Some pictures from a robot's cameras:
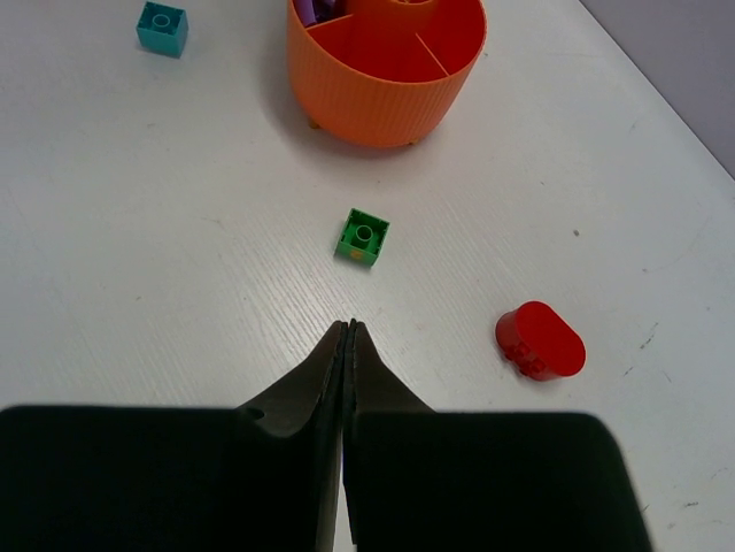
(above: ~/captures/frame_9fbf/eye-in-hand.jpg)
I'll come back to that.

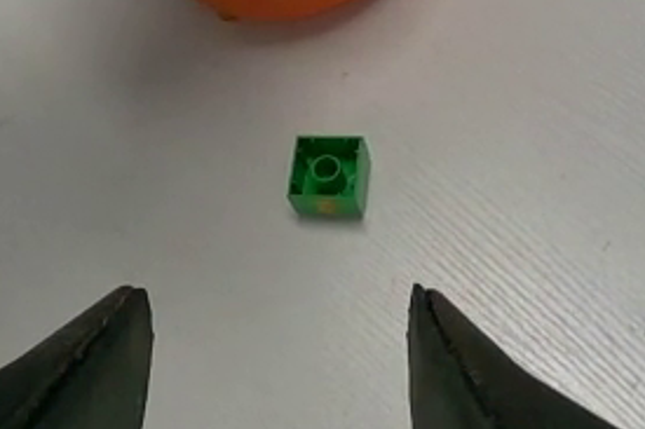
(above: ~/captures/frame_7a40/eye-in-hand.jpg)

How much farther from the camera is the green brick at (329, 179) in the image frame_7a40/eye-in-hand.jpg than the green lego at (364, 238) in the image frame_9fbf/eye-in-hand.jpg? 2.3 inches
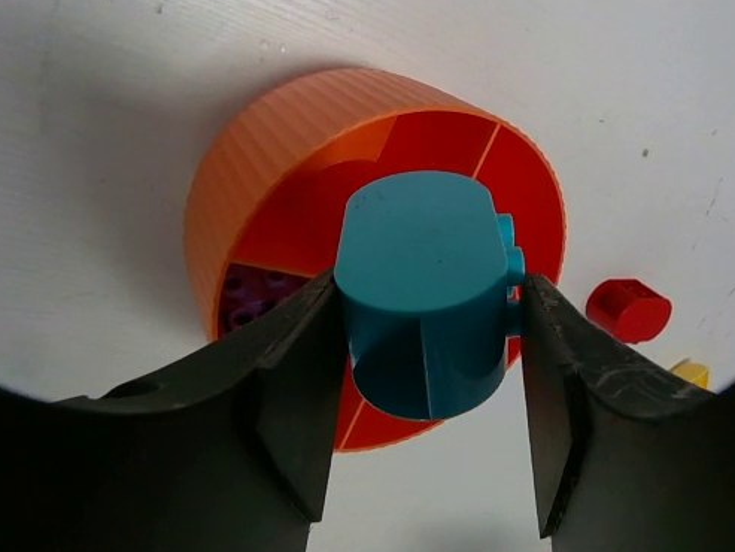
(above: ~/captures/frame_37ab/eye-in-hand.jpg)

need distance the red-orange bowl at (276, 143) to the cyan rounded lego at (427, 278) Approximately 3.5 inches
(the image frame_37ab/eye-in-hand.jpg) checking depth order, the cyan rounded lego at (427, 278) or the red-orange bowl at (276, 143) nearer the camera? The cyan rounded lego
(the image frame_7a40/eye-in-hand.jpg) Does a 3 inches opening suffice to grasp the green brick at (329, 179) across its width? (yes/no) Yes
